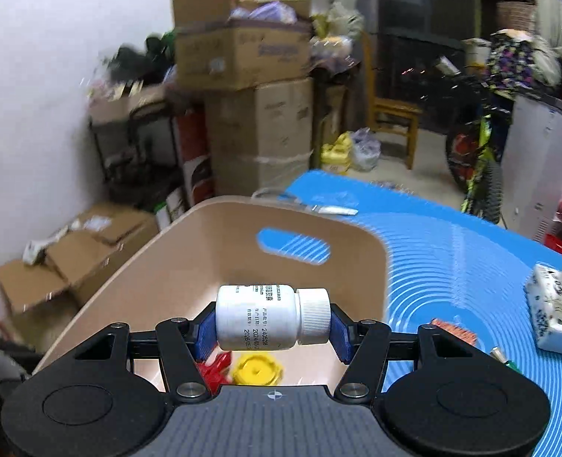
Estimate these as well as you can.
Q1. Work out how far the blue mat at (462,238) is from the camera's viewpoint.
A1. about 42.8 centimeters

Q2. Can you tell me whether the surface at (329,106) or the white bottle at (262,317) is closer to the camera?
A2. the white bottle at (262,317)

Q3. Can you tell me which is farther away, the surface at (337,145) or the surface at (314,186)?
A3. the surface at (337,145)

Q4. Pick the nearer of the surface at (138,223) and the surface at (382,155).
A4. the surface at (138,223)

